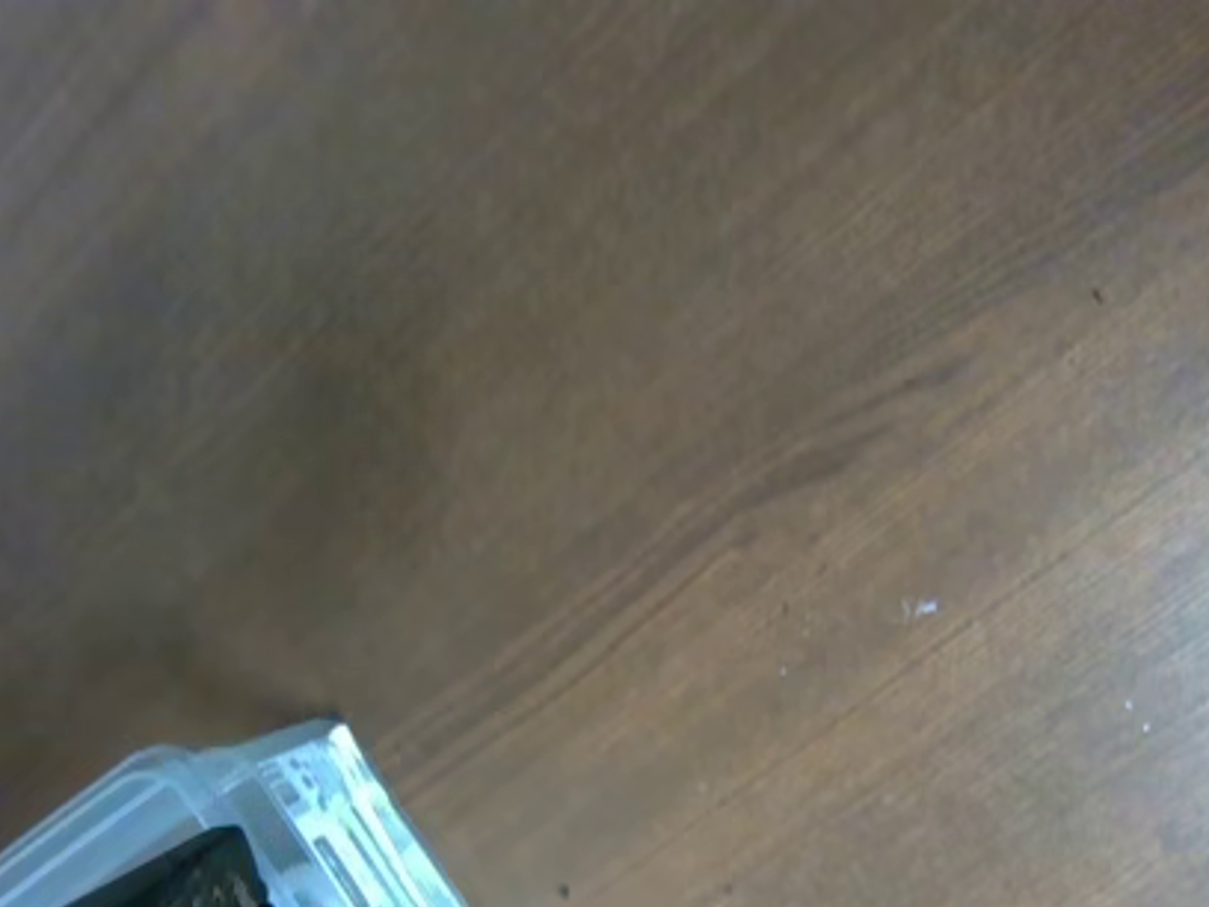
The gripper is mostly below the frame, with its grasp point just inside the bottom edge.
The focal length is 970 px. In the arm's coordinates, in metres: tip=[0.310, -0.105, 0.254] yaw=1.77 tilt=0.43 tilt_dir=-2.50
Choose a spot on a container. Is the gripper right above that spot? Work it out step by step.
Container: pixel (288, 786)
Going straight down, the gripper lands at: (864, 595)
Offset right in the picture: about -0.199 m
Offset up in the picture: about -0.067 m
Picture right, in the arm's axes = (cos(yaw), sin(yaw)) = (cos(1.77), sin(1.77)) = (-0.198, 0.980)
Picture up, in the arm's axes = (-sin(yaw), cos(yaw)) = (-0.980, -0.198)
Move = offset right * picture right + offset up * picture up = -0.199 * (-0.198, 0.980) + (-0.067) * (-0.980, -0.198) = (0.105, -0.182) m
New position = tip + move = (0.310, -0.105) + (0.105, -0.182) = (0.415, -0.287) m
Distance to move = sqrt(0.105^2 + (-0.182)^2) = 0.210 m
Lined up (within 0.02 m)? 0.210 >= 0.02, so no
